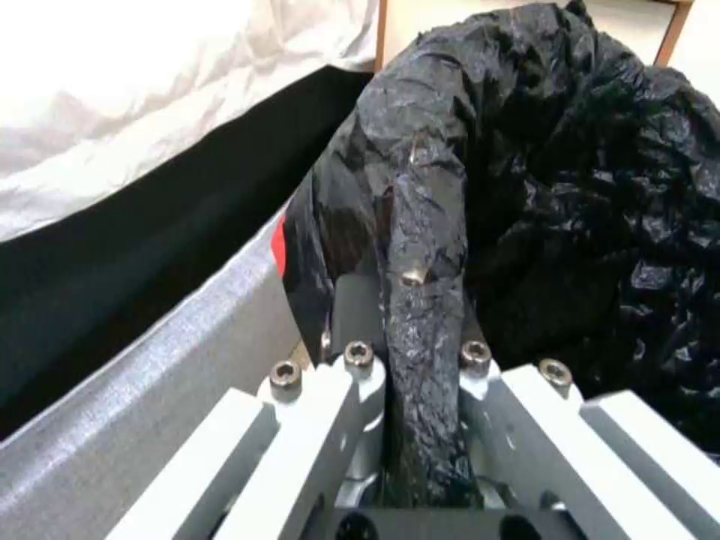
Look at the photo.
Who's closer to the camera, point (592, 119) or point (130, 355)?
=> point (592, 119)
Who's closer to the camera, point (413, 106) or point (556, 63)?
=> point (413, 106)
Who's closer to the camera, point (205, 126) or point (587, 201)?
=> point (587, 201)
Measure point (413, 106) to point (587, 201), straight line. Use millimeters.
=> ~119 millimetres
